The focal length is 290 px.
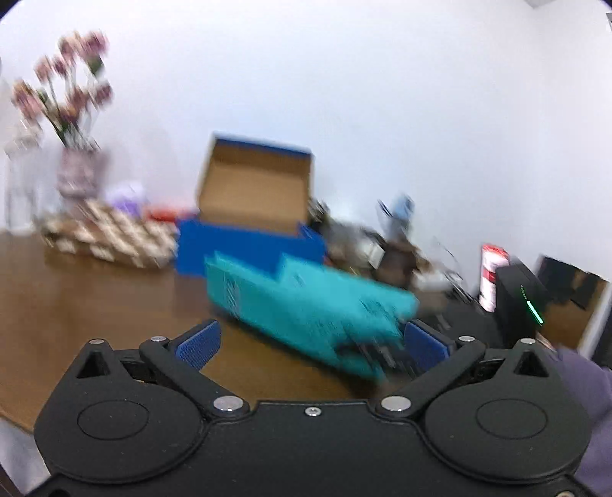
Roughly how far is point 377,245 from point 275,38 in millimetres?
740

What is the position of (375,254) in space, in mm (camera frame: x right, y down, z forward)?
(157, 7, 709)

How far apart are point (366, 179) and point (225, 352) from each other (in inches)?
30.37

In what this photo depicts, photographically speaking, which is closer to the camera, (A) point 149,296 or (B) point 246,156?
(A) point 149,296

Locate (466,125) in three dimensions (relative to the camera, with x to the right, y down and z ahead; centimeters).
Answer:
(60.7, -50.0, 93.6)

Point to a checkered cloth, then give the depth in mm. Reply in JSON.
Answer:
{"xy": [111, 237], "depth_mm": 489}

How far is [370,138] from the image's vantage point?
0.89m

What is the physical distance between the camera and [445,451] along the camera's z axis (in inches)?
1.59

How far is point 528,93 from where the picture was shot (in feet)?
3.06

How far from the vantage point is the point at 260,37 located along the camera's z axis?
725mm

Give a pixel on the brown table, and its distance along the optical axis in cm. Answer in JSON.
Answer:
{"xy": [96, 306], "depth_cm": 30.7}

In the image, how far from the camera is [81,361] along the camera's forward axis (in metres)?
0.06

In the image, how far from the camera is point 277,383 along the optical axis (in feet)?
0.89

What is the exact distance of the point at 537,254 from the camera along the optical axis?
1.07 meters

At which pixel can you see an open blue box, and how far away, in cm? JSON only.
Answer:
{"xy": [249, 237], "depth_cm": 51.6}

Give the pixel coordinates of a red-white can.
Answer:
[490, 275]

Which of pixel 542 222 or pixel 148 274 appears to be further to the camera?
pixel 542 222

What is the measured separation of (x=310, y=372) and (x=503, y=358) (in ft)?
0.86

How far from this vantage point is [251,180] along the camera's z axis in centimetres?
79.5

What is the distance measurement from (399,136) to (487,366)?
0.97 meters

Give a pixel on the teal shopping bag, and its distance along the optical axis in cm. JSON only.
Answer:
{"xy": [306, 306], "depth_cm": 30.8}

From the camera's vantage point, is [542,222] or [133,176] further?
[542,222]
